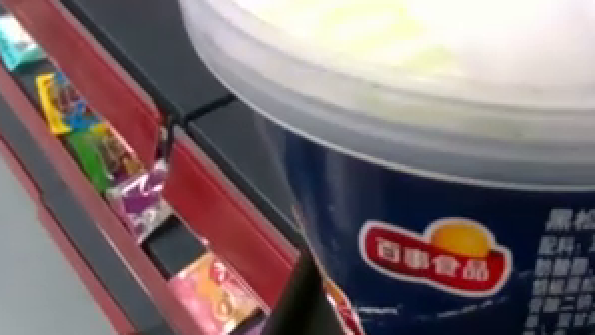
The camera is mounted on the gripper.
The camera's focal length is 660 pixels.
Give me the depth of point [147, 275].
approximately 85.2 centimetres
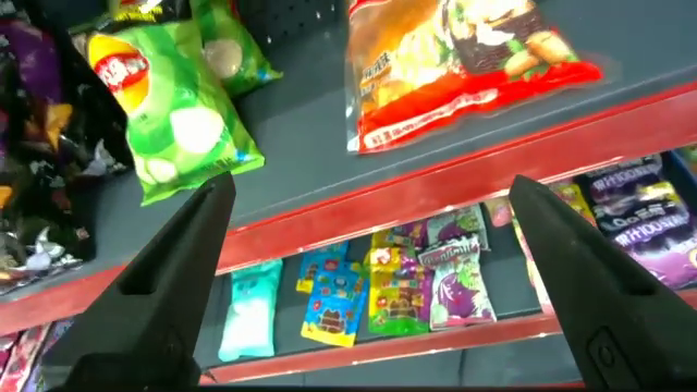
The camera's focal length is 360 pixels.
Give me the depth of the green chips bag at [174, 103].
approximately 33.5 centimetres
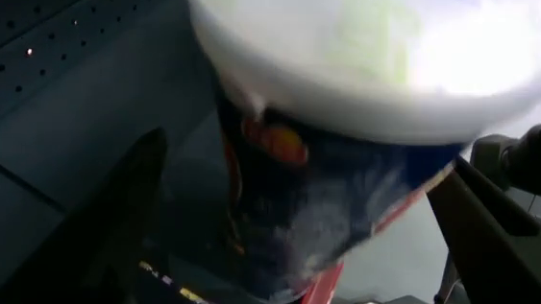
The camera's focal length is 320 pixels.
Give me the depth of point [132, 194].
approximately 9.4 centimetres
